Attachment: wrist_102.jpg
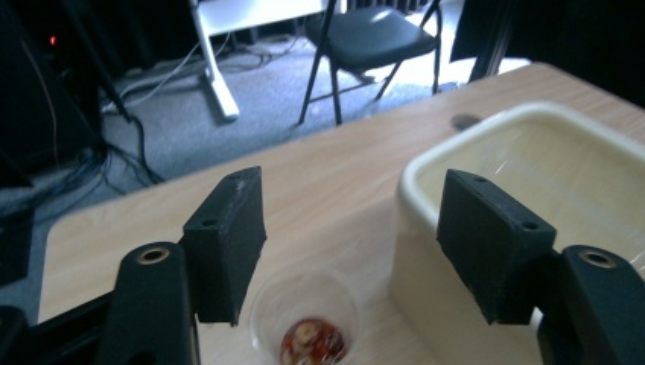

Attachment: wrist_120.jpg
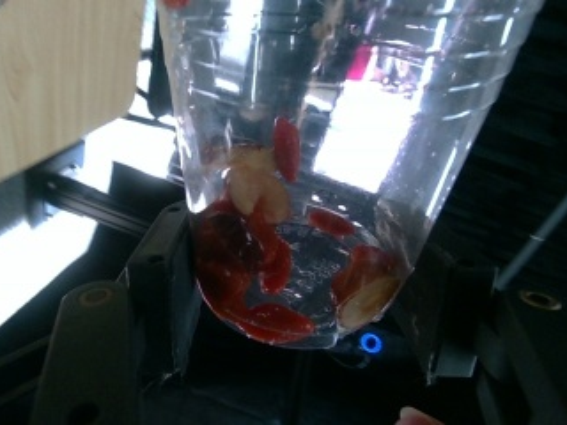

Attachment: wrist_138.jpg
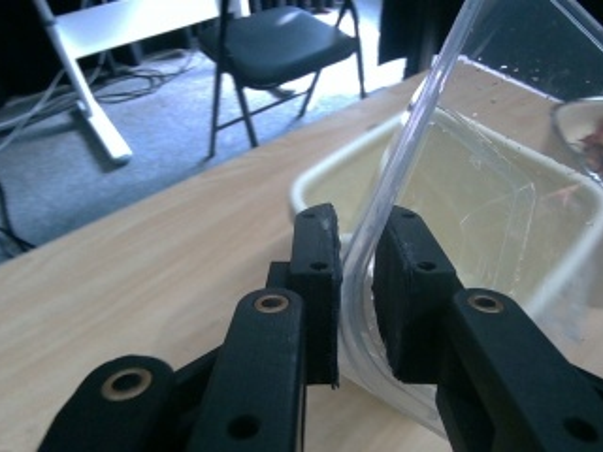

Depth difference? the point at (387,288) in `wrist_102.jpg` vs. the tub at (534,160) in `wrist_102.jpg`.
Around 0.043 m deeper.

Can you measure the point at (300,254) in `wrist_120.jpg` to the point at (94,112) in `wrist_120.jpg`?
I'd say 0.382 m.

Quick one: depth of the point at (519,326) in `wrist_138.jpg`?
0.064 m.

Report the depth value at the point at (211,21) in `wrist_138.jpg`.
Maybe 1.938 m.

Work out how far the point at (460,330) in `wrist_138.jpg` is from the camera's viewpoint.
Close to 0.068 m.

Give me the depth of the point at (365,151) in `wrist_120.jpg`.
About 0.065 m.

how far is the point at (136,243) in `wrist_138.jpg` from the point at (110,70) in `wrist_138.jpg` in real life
Just about 1.767 m.

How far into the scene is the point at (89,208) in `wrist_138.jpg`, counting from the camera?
The point at (89,208) in `wrist_138.jpg` sits about 1.363 m away.

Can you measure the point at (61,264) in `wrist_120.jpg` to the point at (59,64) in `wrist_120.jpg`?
Roughly 1.259 m in a straight line.

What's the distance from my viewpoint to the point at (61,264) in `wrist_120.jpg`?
1.351 m from the camera.

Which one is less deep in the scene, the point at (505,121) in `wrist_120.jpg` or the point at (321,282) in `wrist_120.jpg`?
That's the point at (321,282) in `wrist_120.jpg`.

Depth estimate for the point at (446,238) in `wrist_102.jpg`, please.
0.101 m or so.

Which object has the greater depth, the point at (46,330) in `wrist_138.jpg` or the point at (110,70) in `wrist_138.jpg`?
That's the point at (110,70) in `wrist_138.jpg`.

